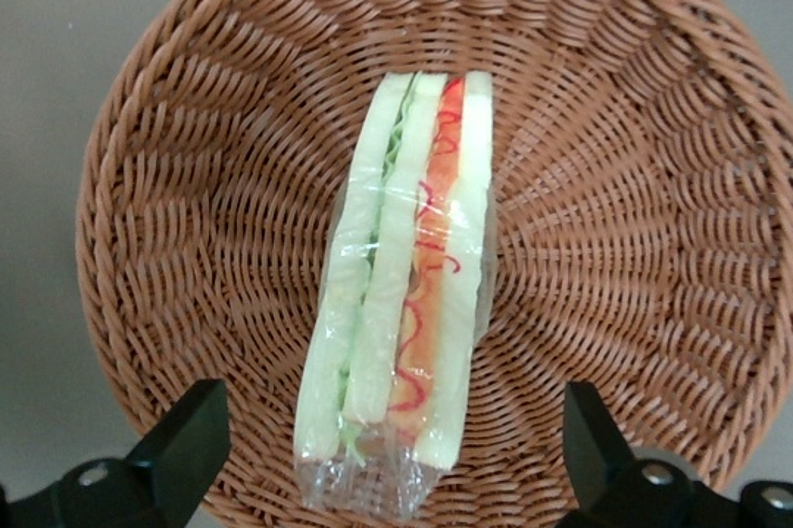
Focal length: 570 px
Question: How far is the basket @ (659, 99) from where the fingertips are? Roughly is fine. Answer in a sentence.
Answer: The gap is 16 cm.

